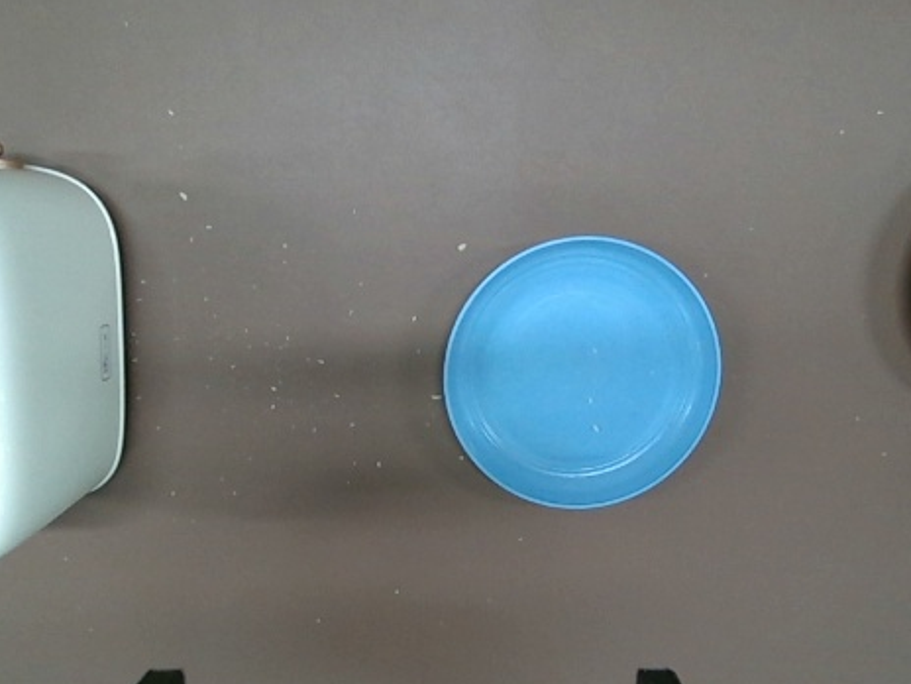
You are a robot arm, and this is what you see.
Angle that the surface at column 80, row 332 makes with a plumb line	0 degrees
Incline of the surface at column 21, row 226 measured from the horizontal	89 degrees
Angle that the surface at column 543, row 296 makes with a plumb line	85 degrees
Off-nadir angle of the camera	10 degrees
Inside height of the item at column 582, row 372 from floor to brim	0.015 meters
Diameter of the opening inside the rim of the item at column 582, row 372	0.188 meters
